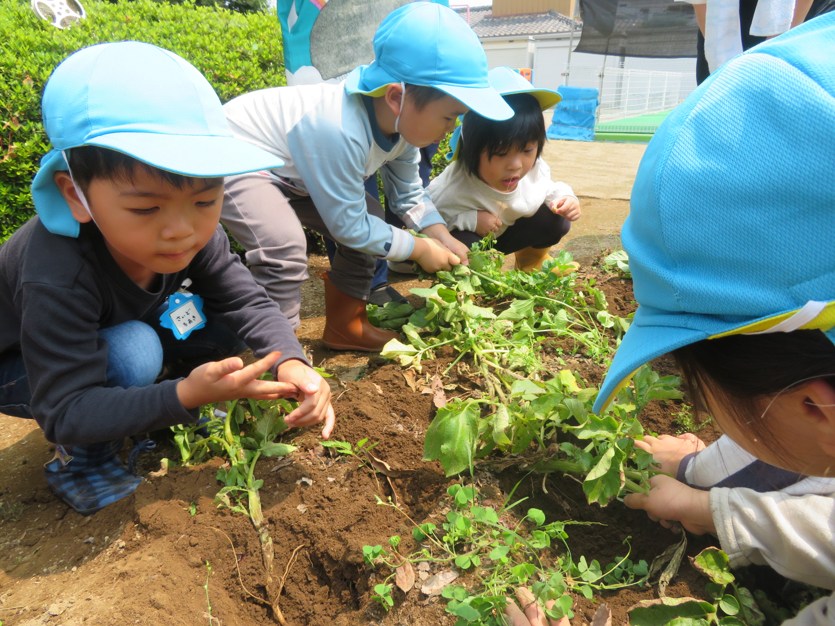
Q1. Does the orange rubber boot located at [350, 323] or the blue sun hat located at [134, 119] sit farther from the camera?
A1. Of the pair the orange rubber boot located at [350, 323] and the blue sun hat located at [134, 119], the one farther out is the orange rubber boot.

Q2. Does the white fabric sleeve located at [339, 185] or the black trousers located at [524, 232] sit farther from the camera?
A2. Of the pair the white fabric sleeve located at [339, 185] and the black trousers located at [524, 232], the one farther out is the black trousers.

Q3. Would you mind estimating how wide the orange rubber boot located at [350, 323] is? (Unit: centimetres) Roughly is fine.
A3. Width-wise, the orange rubber boot located at [350, 323] comes in at 9 centimeters.

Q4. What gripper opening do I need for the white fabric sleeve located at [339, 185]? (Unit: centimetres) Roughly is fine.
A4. For the white fabric sleeve located at [339, 185], the width is 9 centimeters.

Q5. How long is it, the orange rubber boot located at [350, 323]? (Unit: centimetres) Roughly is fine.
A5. The estimated length of the orange rubber boot located at [350, 323] is 17 centimeters.

